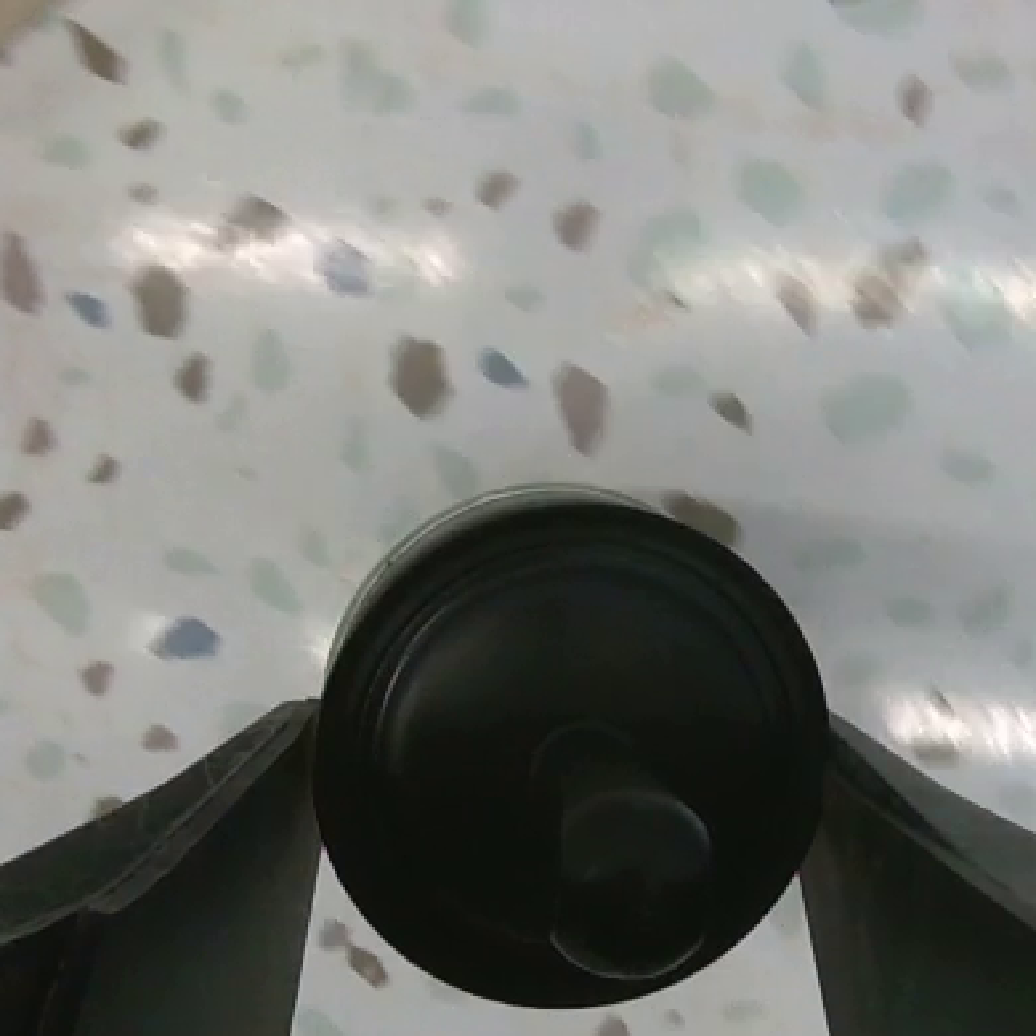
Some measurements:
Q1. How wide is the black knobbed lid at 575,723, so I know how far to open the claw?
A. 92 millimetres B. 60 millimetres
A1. B

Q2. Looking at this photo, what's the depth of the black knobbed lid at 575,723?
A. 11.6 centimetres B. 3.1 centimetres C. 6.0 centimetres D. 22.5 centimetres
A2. A

